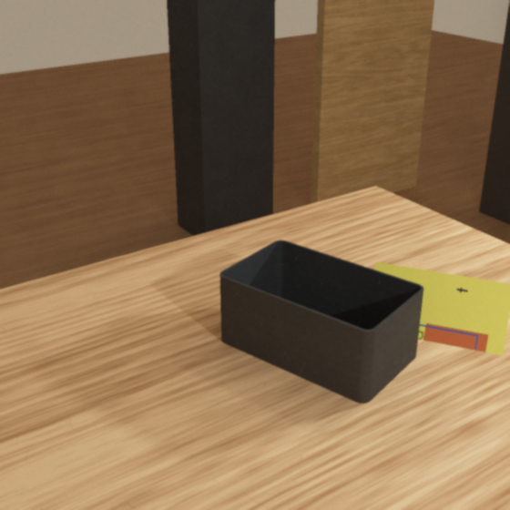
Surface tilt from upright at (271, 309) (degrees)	0
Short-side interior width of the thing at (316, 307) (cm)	9
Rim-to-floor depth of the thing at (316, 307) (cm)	6
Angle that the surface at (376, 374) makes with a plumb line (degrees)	0
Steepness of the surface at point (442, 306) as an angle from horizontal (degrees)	41
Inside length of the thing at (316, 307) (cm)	15
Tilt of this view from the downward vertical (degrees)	64
